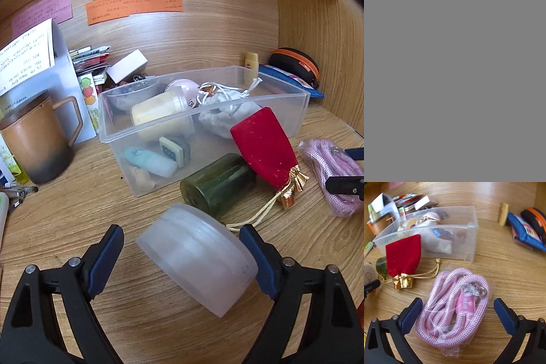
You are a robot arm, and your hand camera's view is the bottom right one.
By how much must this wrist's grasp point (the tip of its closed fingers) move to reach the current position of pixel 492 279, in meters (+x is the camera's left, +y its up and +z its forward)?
(-0.061, 0.029, 0.014)

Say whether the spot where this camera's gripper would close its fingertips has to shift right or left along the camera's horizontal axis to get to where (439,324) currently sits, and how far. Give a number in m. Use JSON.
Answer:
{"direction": "left", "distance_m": 0.023}

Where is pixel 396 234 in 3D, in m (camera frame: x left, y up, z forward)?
(0.113, 0.075, 0.125)

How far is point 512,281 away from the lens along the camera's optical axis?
0.136m

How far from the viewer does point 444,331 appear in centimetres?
8.2

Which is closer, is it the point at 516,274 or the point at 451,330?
the point at 451,330

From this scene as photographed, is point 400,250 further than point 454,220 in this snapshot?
No

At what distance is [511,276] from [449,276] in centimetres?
12.0

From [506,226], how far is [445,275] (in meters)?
0.338

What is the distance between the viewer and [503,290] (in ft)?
0.420

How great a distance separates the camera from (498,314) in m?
0.084

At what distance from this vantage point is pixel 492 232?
24.0cm

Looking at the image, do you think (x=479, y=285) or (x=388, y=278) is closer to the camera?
(x=479, y=285)

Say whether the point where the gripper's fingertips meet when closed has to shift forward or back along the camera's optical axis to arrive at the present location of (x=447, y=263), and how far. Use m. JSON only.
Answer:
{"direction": "forward", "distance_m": 0.041}

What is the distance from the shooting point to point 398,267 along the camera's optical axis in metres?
0.123

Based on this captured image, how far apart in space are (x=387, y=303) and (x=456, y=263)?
0.162 m

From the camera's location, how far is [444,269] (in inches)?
6.28

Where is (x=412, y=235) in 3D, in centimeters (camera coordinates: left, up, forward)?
(7.6, 6.6, 12.9)

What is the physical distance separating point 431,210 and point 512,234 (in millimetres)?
288

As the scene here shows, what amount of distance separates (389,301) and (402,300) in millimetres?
35

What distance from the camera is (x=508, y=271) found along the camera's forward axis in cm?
15.0

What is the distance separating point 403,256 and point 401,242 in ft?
0.080

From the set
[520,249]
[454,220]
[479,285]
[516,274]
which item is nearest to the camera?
[479,285]

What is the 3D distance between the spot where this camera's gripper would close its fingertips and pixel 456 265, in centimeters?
6.4

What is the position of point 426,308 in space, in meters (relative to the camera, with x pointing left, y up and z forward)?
(0.036, -0.043, 0.097)

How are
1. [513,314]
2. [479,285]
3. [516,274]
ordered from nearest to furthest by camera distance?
1. [513,314]
2. [479,285]
3. [516,274]

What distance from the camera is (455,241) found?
0.429 feet
